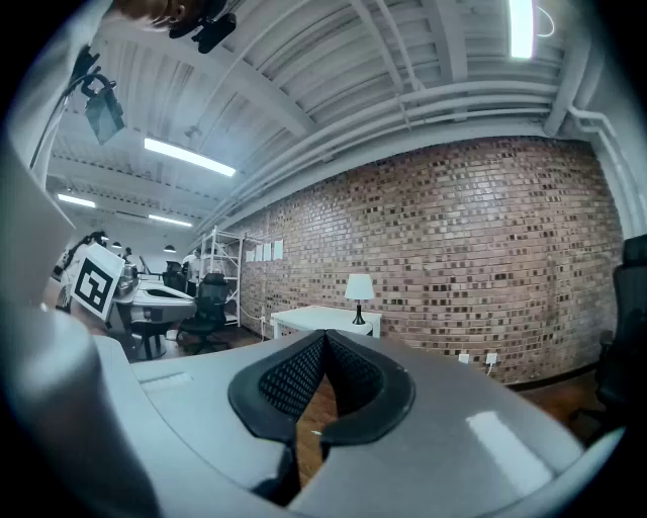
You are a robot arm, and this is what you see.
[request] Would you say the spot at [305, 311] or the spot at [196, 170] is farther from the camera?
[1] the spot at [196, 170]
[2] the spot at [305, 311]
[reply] 1
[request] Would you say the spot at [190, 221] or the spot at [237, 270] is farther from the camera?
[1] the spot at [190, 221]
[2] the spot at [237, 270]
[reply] 1
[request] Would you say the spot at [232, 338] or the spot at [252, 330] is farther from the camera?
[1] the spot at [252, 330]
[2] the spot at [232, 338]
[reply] 1
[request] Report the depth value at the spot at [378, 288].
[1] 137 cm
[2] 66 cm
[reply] 1
